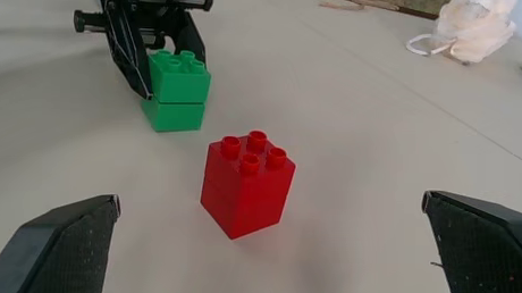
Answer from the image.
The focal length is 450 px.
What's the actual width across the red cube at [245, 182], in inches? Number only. 1.6
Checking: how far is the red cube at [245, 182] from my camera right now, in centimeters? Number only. 19.8
